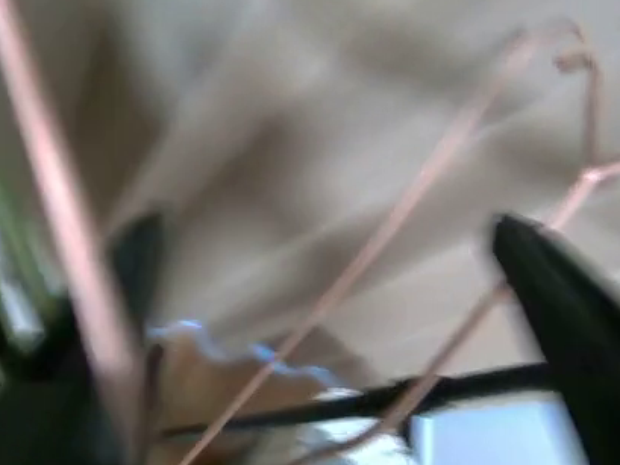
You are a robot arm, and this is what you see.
please estimate depth for the point at (x=132, y=162)
(in inches)
Estimated at 25.8 inches.
Between the point at (x=135, y=199) and the point at (x=355, y=50), what's the distance, in inches?
It comes to 16.3 inches.
For the log: distance between the point at (x=122, y=78) and the point at (x=78, y=118), in inches?
I'd say 4.1 inches.
Compute the norm of the vector from the point at (x=132, y=162) to the point at (x=170, y=93). (in inches)
They're about 6.0 inches apart.
How far is the point at (x=122, y=78) from me, looking through this camera, in inches?
20.9 inches, roughly.
